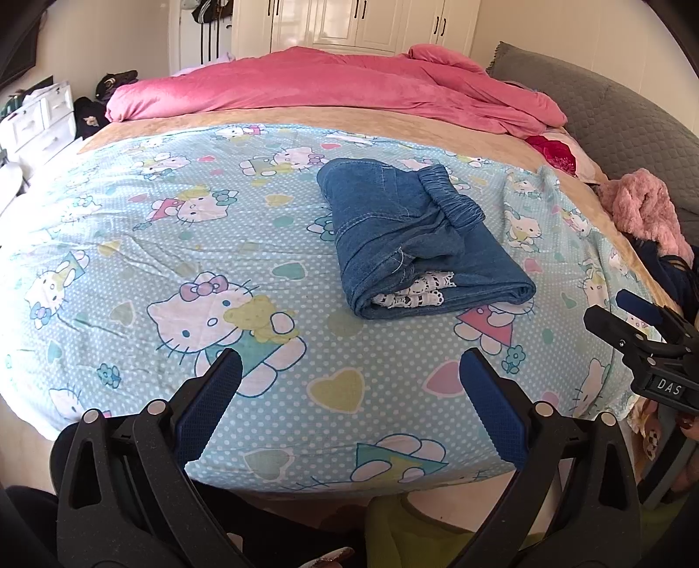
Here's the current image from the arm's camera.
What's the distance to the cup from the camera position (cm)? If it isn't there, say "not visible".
not visible
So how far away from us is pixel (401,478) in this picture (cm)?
15.0 cm.
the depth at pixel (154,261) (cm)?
21.5 cm.
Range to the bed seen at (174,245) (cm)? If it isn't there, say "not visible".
23.5 cm.
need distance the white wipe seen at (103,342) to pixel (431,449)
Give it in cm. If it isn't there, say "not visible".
not visible
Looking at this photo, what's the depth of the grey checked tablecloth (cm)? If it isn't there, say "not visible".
not visible
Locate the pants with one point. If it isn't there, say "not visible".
(420,235)
